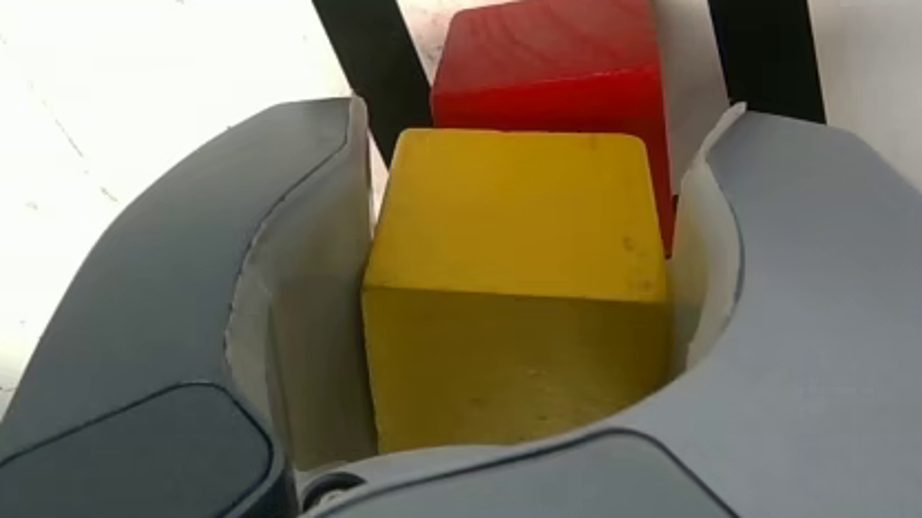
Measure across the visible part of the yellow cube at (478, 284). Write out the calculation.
Real size ≈ 3.8 cm
Edge pixels: (364, 293), (664, 271)
Size in pixels = sqrt((664 - 364)^2 + (293 - 271)^2) = 301 px
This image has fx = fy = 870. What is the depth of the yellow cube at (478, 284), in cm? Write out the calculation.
Distance from the camera = focal length * real size / size in pixels = 870 * 3.8 / 301 = 11.0 cm
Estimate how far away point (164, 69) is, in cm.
20.9
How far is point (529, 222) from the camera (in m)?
0.117
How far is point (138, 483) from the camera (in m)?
0.068
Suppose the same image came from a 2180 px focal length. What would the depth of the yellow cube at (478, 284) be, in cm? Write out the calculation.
Distance from the camera = focal length * real size / size in pixels = 2180 * 3.8 / 301 = 27.5 cm
